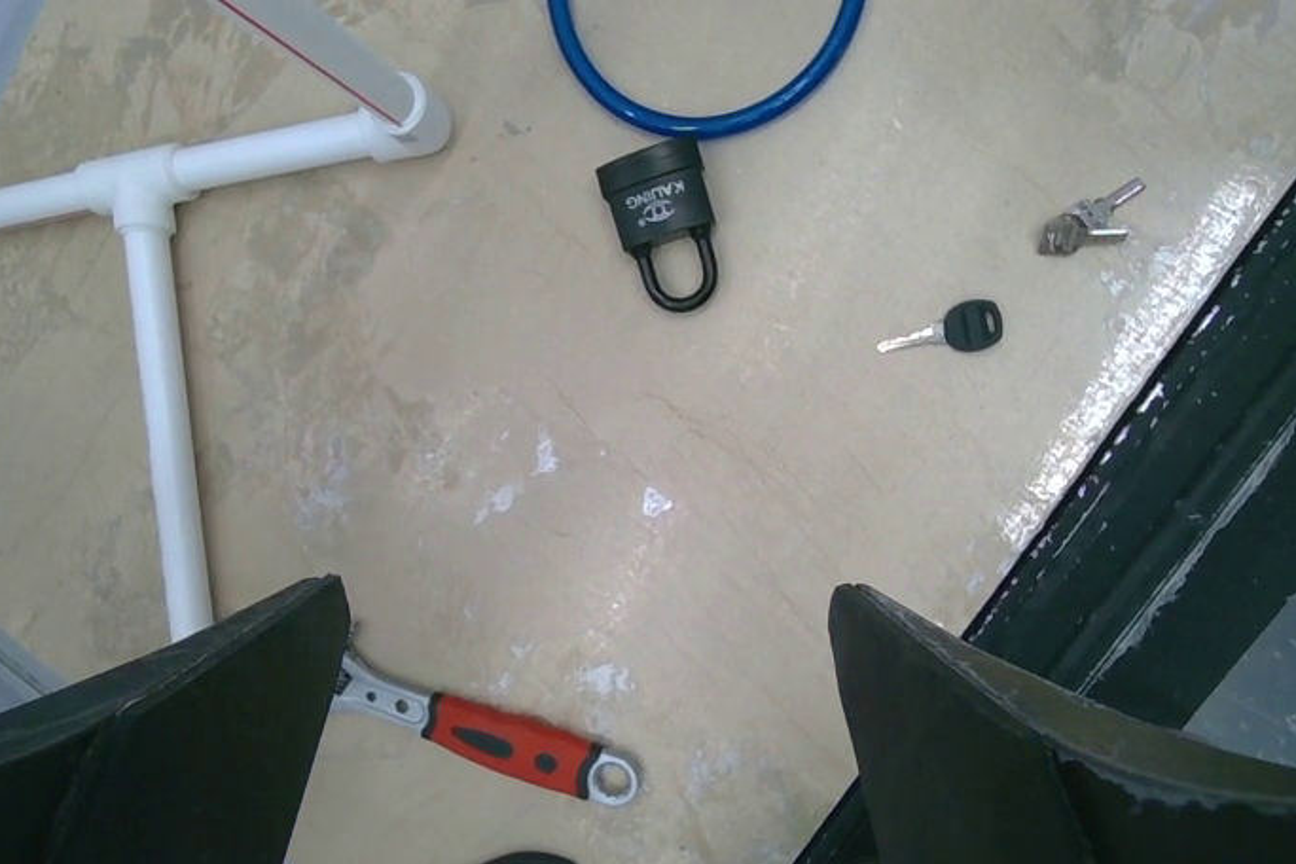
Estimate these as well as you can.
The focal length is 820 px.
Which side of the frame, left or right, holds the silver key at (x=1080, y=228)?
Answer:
right
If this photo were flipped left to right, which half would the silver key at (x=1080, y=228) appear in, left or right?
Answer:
left
